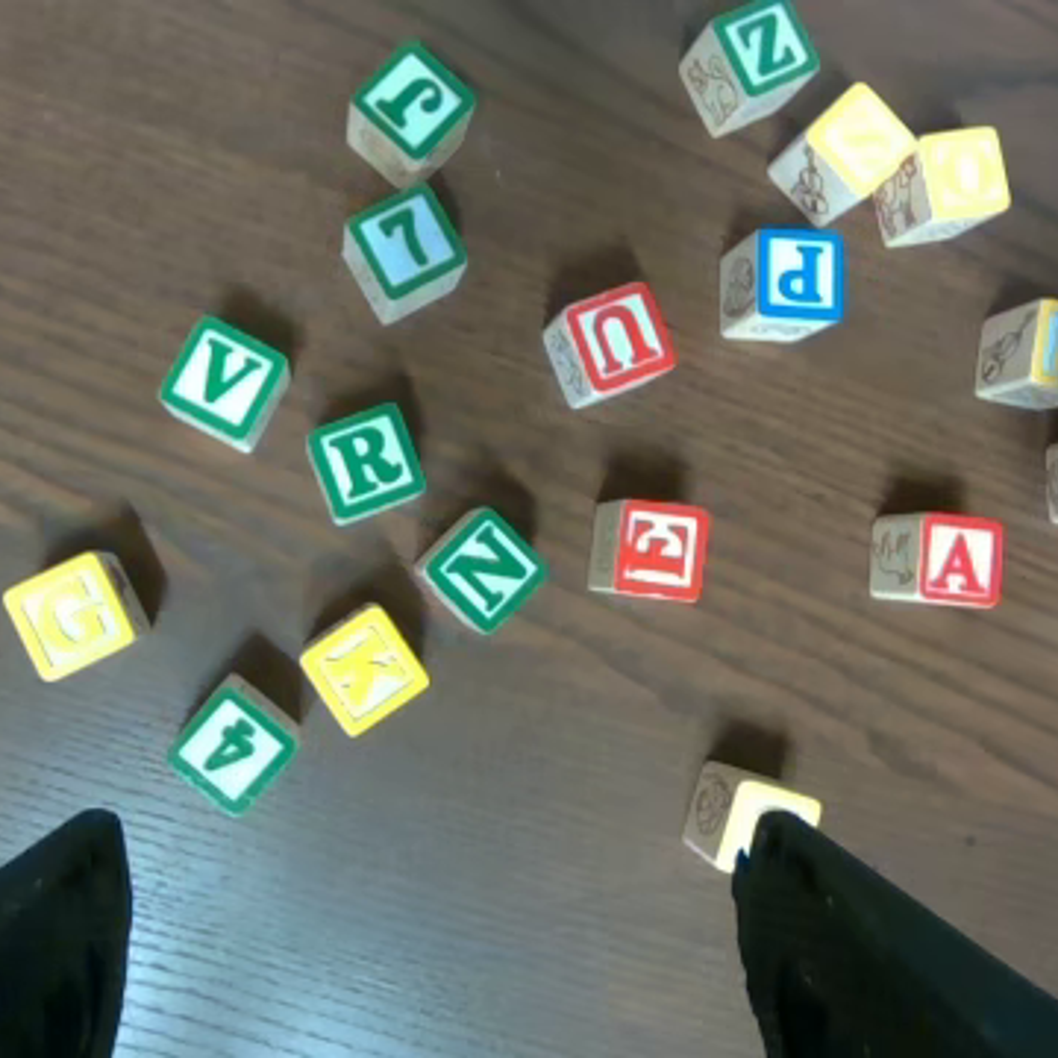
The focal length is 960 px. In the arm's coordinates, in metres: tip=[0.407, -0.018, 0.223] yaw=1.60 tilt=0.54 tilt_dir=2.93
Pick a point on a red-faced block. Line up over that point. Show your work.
Red-faced block: at (645, 533)
Where the gripper would land: (333, 682)
Error right in the image ≈ 0.098 m
Error up in the image ≈ 0.046 m
Image right, in the arm's axes = (cos(yaw), sin(yaw)) = (cos(1.60), sin(1.60)) = (-0.029, 1.000)
Image up, in the arm's axes = (-sin(yaw), cos(yaw)) = (-1.000, -0.029)
Move = error right × image right + error up × image up = 0.098 × (-0.029, 1.000) + 0.046 × (-1.000, -0.029) = (-0.049, 0.097) m
Target = tip + move = (0.407, -0.018) + (-0.049, 0.097) = (0.358, 0.079) m
Length of the move = √((-0.049)² + 0.097²) = 0.109 m
Lined up before the move (within 0.02 m)? 0.109 ≥ 0.02, so no
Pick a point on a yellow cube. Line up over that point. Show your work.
Yellow cube: at (77, 612)
Where the gripper would land: (333, 682)
Error right in the image ≈ -0.076 m
Error up in the image ≈ 0.020 m
Image right, in the arm's axes = (cos(yaw), sin(yaw)) = (cos(1.60), sin(1.60)) = (-0.029, 1.000)
Image up, in the arm's axes = (-sin(yaw), cos(yaw)) = (-1.000, -0.029)
Move = error right × image right + error up × image up = -0.076 × (-0.029, 1.000) + 0.020 × (-1.000, -0.029) = (-0.018, -0.077) m
Target = tip + move = (0.407, -0.018) + (-0.018, -0.077) = (0.389, -0.095) m
Length of the move = √((-0.018)² + (-0.077)²) = 0.079 m
Lined up before the move (within 0.02 m)? 0.079 ≥ 0.02, so no
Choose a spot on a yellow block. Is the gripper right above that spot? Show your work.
Yellow block: at (862, 136)
Where the gripper would land: (333, 682)
Error right in the image ≈ 0.174 m
Error up in the image ≈ 0.181 m
Image right, in the arm's axes = (cos(yaw), sin(yaw)) = (cos(1.60), sin(1.60)) = (-0.029, 1.000)
Image up, in the arm's axes = (-sin(yaw), cos(yaw)) = (-1.000, -0.029)
Move = error right × image right + error up × image up = 0.174 × (-0.029, 1.000) + 0.181 × (-1.000, -0.029) = (-0.186, 0.169) m
Target = tip + move = (0.407, -0.018) + (-0.186, 0.169) = (0.221, 0.151) m
Length of the move = √((-0.186)² + 0.169²) = 0.251 m
Lined up (within 0.02 m)? 0.251 ≥ 0.02, so no
